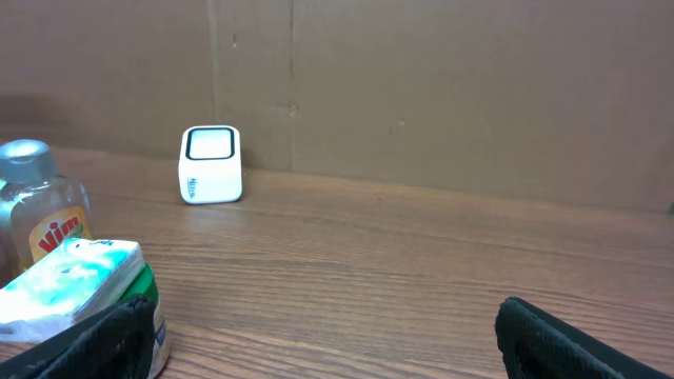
please estimate depth for the spot at pixel <65, 133>
Options: 130 cm | 71 cm
=> 71 cm
depth from camera for the spot at pixel <163, 276>
Options: 128 cm | 37 cm | 69 cm
=> 37 cm
Kindly provide the distance between the spot at pixel <163, 276> and the spot at pixel <388, 196>.
Options: 25 cm | 50 cm | 36 cm
=> 36 cm
10 cm — is the spot at pixel <95, 336> closer than that to the camera?
Options: No | Yes
=> Yes
How far into the scene is the spot at pixel <444, 215>, counting from the camera?
Options: 392 cm | 201 cm | 103 cm | 53 cm
=> 53 cm
Depth to the spot at pixel <638, 251>, please.
Options: 21 cm | 46 cm
=> 46 cm
Checking: how far is the spot at pixel <388, 196> from my camera right now?
Options: 126 cm | 58 cm
=> 58 cm
the depth at the spot at pixel <111, 67>?
Options: 133 cm | 63 cm
=> 63 cm
